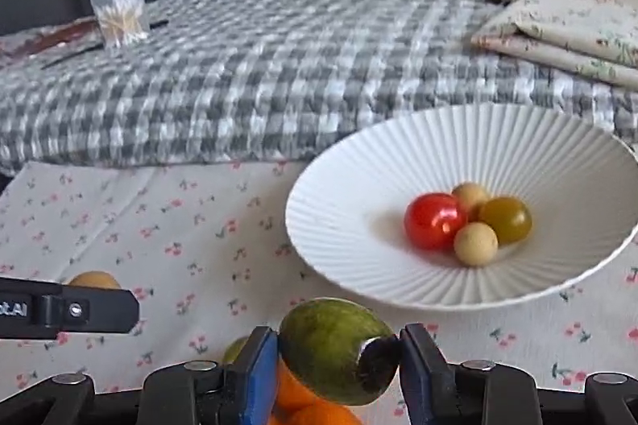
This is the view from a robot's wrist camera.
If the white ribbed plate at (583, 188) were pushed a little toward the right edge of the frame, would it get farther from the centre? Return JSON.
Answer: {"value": "yes"}
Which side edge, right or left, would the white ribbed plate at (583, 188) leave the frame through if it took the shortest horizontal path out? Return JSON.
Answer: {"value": "right"}
